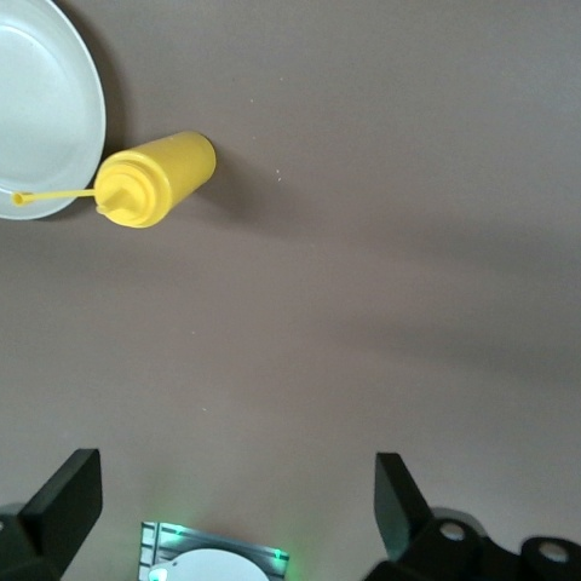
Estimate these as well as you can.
in gripper-cam coordinates, is the yellow squeeze bottle an up move or a down move? Answer: up
How big is the sideways gap from the hand to the yellow squeeze bottle, and which way (centimeters)? Just the number. Count right as positive. Answer: -6.4
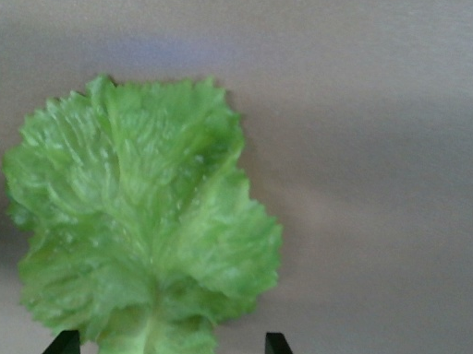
in gripper-cam coordinates, is the crinkled green lettuce leaf an up move or a down move? Answer: up
How big is the sideways gap from the hand to the crinkled green lettuce leaf, and which way (centimeters)? Just the number. Positive means right. Answer: -0.7
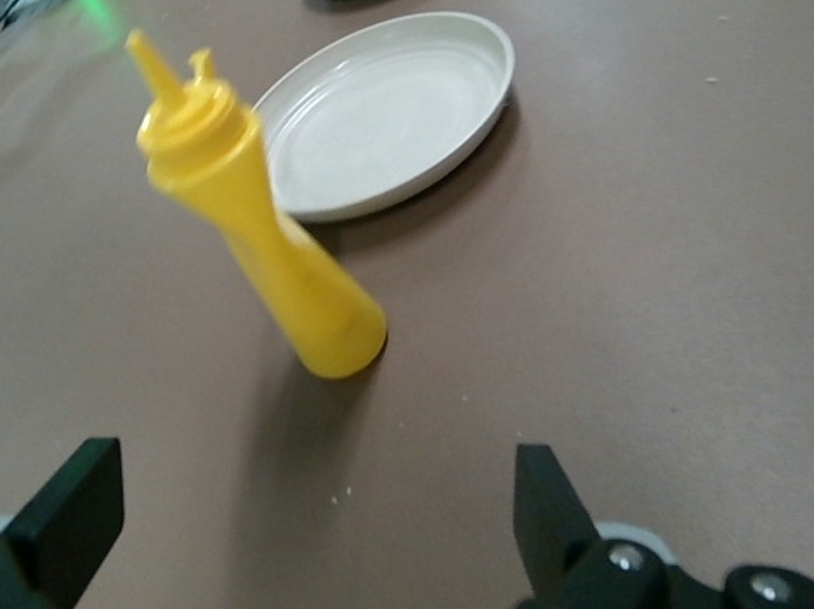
in gripper-cam coordinates, is the yellow squeeze bottle an up move or a down move? Answer: up
How big is the sideways gap from the hand to the yellow squeeze bottle, and which way (centimeters)? Just the number. Count right as positive. Answer: -4.5
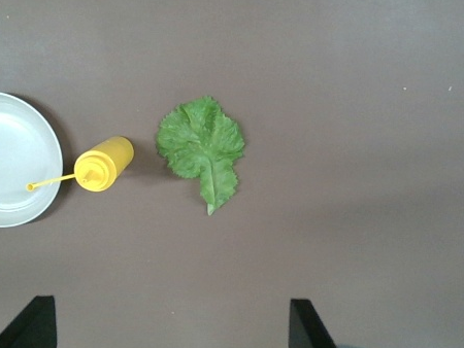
in gripper-cam coordinates, is the lettuce leaf an up move or a down move? Answer: up
How big is the sideways gap from the hand to the lettuce leaf, and which way (centimeters)? Just the number. Count right as positive. Answer: 1.3
